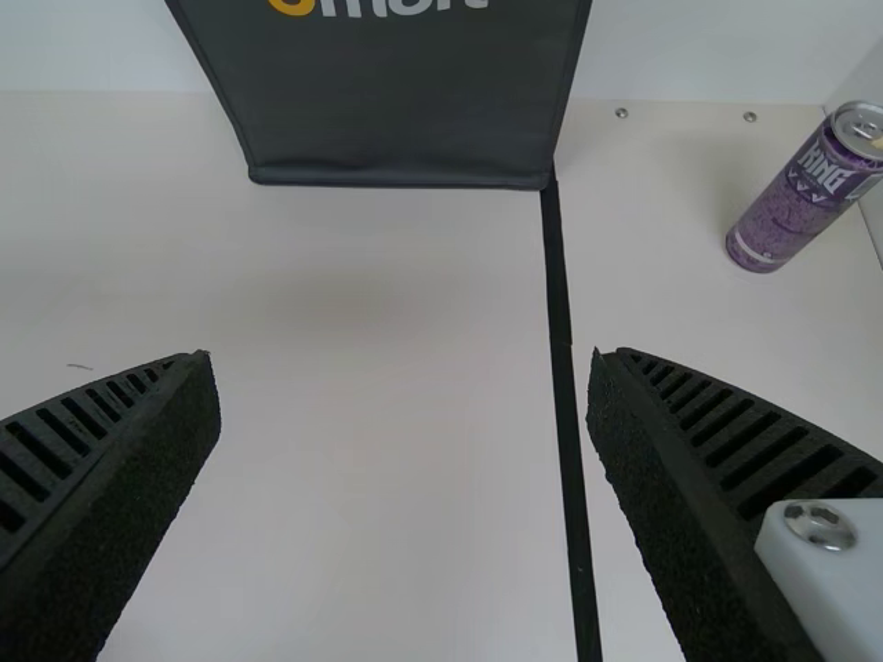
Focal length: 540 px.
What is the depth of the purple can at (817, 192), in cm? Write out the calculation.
Actual size ~ 5.5 cm
Edge pixels: (786, 166), (842, 213)
Size in the image = sqrt((842 - 786)**2 + (213 - 166)**2) = 73 px
Depth = focal length * actual size / size in the image = 540 * 5.5 / 73 = 40.7 cm
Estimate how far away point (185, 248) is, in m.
0.507
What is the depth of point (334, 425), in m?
0.439
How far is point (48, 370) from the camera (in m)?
0.456
